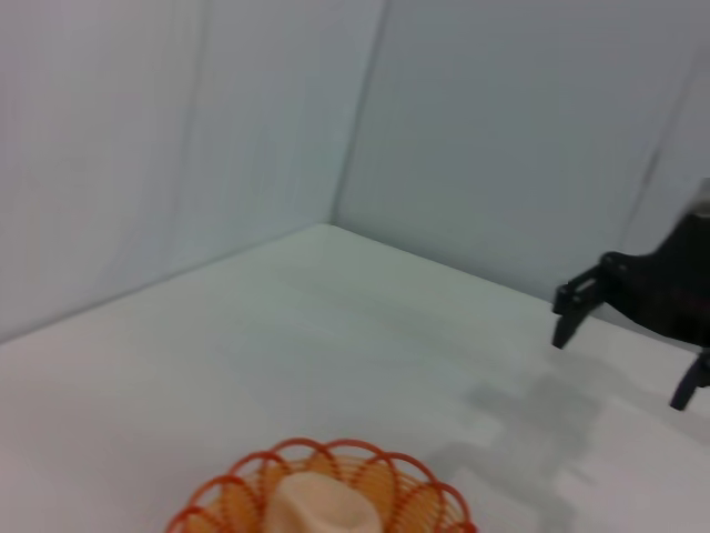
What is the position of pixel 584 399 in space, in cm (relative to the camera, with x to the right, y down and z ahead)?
(22.2, 12.2, 64.0)

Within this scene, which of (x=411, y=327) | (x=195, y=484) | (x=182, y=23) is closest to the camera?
(x=195, y=484)

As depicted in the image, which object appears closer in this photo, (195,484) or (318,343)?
(195,484)

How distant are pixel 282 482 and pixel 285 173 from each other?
50.8 cm

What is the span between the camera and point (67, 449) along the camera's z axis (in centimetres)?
40.2

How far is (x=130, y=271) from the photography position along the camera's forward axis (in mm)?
594

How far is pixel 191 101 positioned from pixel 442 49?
39.1cm

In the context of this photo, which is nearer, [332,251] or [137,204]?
[137,204]

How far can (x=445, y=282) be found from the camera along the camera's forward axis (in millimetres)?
844

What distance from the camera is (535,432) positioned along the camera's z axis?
22.00 inches

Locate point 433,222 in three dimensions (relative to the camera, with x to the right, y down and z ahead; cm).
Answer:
(11.5, -6.3, 91.1)

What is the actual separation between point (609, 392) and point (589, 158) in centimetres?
29.7

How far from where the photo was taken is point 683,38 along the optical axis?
752mm

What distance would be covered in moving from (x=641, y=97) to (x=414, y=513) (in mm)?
604

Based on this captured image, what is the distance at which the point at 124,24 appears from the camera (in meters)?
0.480

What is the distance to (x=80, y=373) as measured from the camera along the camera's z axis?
0.476 m

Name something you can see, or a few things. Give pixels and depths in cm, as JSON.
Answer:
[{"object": "pastry", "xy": [320, 508], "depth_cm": 32.2}]

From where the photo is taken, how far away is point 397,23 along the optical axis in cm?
86.2
